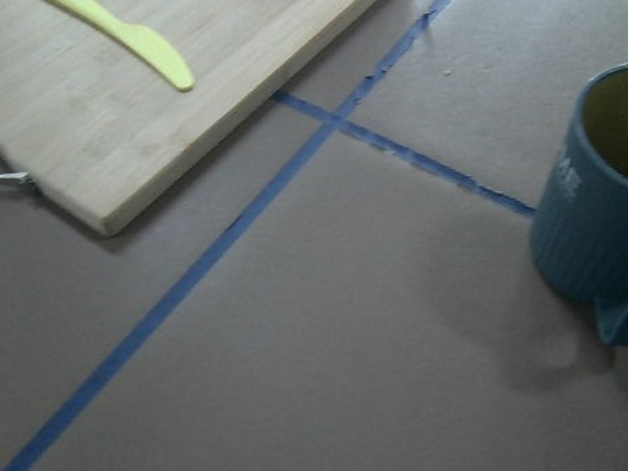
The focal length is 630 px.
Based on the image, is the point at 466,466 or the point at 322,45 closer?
the point at 466,466

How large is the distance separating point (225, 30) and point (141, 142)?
0.112m

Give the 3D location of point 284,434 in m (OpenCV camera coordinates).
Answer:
(-0.013, 0.091, 0.294)

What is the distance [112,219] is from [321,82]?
0.549ft

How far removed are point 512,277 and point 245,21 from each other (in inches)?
10.14

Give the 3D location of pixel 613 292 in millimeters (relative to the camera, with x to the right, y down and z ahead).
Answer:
(146, 28, 304)

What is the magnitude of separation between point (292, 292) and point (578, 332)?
14.7cm

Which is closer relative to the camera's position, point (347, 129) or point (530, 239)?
point (530, 239)

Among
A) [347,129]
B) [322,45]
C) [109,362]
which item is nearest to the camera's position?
[109,362]

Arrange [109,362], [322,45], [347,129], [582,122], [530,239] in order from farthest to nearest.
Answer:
[322,45], [347,129], [530,239], [109,362], [582,122]

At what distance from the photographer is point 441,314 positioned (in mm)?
326

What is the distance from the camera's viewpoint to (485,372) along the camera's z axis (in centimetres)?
30.7

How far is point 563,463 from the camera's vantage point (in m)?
0.279

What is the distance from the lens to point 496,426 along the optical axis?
29.1 centimetres

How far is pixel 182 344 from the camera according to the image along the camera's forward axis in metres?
0.323

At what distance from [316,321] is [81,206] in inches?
5.82

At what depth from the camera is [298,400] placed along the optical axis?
0.303 meters

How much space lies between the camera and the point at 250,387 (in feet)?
1.011

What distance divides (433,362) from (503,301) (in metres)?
0.052

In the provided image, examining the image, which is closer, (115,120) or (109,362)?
(109,362)

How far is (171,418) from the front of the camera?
301mm

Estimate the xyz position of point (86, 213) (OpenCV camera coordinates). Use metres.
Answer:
(-0.126, -0.012, 0.361)

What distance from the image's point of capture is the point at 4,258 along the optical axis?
0.358m
